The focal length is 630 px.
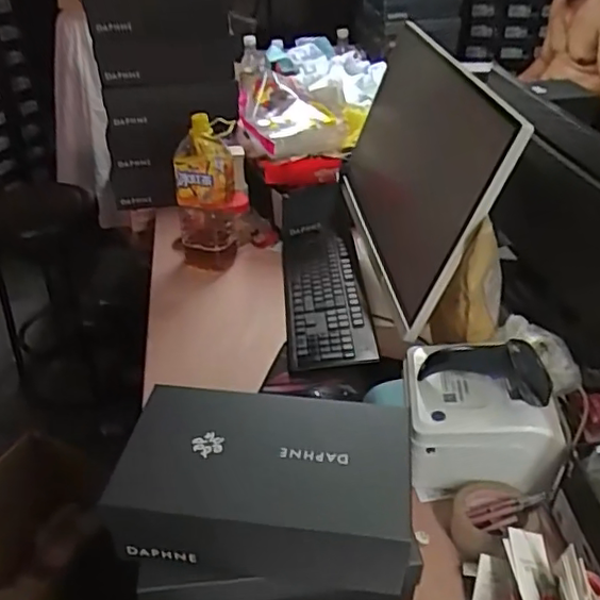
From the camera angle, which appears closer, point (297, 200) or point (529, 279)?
point (529, 279)

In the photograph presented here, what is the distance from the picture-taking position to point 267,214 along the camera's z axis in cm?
136.9

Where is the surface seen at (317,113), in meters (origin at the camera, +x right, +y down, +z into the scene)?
(0.038, -0.410, 1.427)

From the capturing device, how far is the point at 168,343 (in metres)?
1.248

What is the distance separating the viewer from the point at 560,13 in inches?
96.17

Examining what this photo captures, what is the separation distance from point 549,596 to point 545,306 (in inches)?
22.84

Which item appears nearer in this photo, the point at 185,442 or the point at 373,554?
the point at 373,554

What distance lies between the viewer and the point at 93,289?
1.742m

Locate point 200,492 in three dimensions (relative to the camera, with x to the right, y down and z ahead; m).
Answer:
(-0.098, 0.189, 0.610)

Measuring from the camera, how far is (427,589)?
73.6cm

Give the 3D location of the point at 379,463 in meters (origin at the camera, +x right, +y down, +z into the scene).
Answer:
(0.080, 0.165, 0.634)

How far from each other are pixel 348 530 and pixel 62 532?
45.96 inches

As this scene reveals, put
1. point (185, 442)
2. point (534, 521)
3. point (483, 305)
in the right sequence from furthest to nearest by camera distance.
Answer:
point (483, 305)
point (534, 521)
point (185, 442)

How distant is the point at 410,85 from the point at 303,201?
30.8 centimetres

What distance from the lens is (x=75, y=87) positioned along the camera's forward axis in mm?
1990

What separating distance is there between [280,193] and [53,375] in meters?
0.963

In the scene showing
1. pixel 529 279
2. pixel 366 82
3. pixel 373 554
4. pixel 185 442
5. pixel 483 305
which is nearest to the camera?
pixel 373 554

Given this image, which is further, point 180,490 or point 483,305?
point 483,305

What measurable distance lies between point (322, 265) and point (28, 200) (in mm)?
954

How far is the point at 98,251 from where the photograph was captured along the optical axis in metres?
1.701

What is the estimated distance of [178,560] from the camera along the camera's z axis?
630mm

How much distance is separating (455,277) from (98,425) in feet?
4.251

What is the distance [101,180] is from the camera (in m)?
2.140
